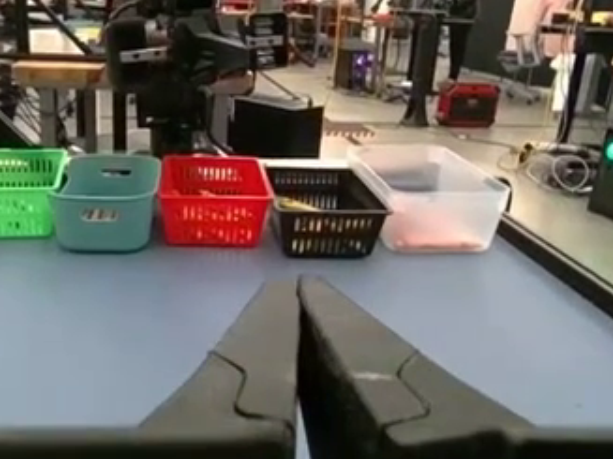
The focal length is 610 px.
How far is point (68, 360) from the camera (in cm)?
40.6
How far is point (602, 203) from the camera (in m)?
3.308
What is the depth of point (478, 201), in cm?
60.4
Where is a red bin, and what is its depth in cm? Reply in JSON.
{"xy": [212, 199], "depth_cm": 58.6}
